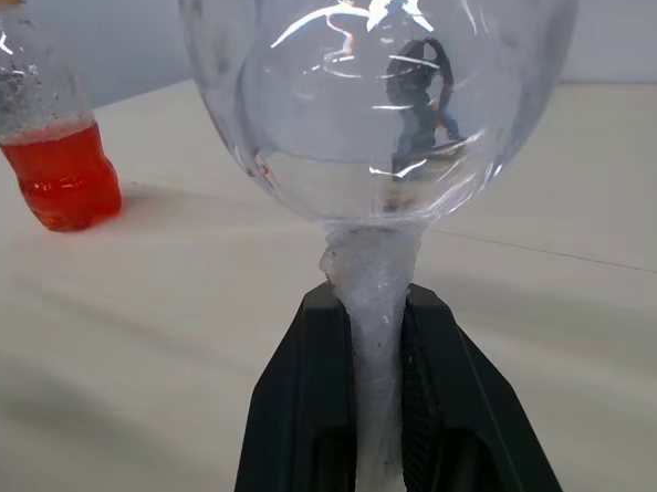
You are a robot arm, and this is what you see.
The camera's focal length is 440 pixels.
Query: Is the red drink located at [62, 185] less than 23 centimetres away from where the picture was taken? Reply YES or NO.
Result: NO.
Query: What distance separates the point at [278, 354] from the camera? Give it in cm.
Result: 6.9 centimetres.
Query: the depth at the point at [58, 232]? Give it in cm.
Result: 31.0 centimetres.
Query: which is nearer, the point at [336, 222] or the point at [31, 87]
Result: The point at [336, 222].
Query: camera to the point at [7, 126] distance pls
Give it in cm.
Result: 27.0 centimetres.
